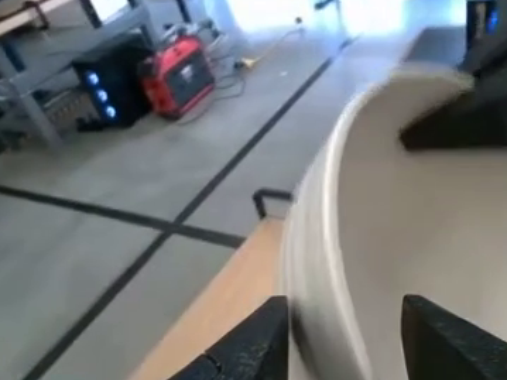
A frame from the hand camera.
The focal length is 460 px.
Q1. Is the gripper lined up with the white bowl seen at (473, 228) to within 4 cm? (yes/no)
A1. no

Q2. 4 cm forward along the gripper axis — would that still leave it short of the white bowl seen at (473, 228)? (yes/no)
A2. yes

